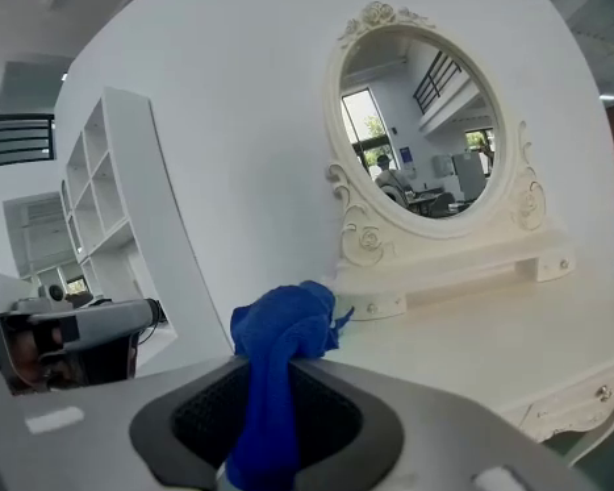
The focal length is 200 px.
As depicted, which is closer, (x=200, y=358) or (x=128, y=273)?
(x=200, y=358)

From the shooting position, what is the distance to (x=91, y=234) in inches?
30.49

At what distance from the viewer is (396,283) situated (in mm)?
465

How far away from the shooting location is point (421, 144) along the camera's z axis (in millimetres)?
523

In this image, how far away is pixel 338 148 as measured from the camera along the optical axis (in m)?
0.523

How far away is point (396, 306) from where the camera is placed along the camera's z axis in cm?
47.9

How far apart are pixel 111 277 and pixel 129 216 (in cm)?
71.6

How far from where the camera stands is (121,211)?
0.716 m

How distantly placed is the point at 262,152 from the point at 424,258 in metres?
0.610

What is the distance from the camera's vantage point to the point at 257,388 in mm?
88

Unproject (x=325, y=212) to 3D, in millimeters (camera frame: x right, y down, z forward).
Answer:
(60, -106, 642)

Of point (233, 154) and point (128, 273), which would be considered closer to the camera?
point (233, 154)

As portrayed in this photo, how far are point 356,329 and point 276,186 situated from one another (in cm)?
50.6

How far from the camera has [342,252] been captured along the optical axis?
59.9cm

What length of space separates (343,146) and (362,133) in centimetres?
8.9

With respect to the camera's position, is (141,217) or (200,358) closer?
(141,217)

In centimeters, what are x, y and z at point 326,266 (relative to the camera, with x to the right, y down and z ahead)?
(6.8, 7.2, 68.2)

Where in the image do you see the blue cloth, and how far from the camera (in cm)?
[278, 323], 10.5 cm
